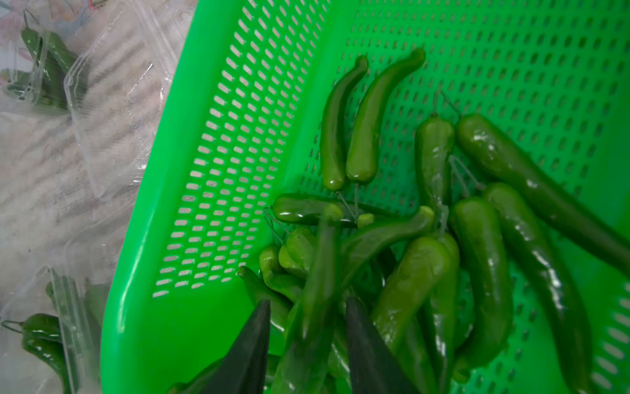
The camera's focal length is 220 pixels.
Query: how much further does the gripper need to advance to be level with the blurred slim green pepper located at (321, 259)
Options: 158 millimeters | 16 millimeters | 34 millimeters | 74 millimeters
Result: 16 millimeters
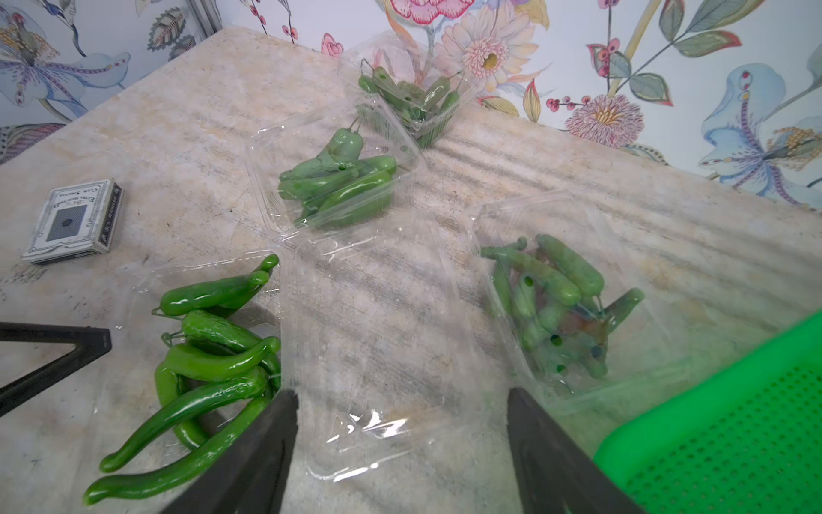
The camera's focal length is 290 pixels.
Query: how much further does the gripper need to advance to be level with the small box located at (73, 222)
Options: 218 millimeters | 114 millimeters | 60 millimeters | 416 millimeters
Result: 218 millimeters
